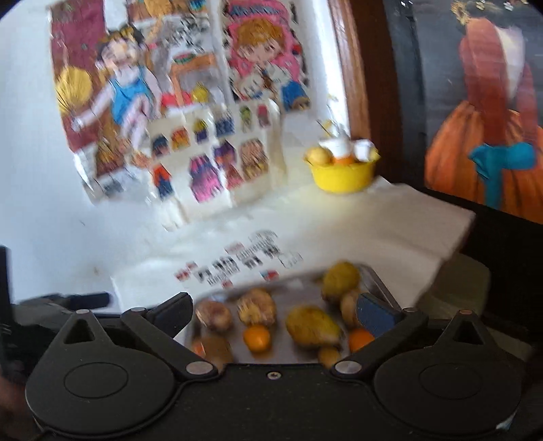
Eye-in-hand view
Relative to the photo, should the yellow bowl at column 343, row 173 be pushed down or up so it arrives at the yellow mango at column 341, row 280? Down.
Is the yellow mango at column 341, row 280 wider than 8.9 centimetres in width? No.
The spot occupied by the yellow mango at column 341, row 280 is where the steel tray at column 384, row 288 needs to end up; what move in the camera's left/right, up/down and forward/back directions gets it there? I need it in centimeters. No need to be exact. Left: 7 centimetres, then up: 2 centimetres, then back: 0 centimetres.
which direction in depth does the yellow bowl at column 343, row 173 travel to get to the yellow mango at column 341, row 280: farther from the camera or closer to it? Closer.
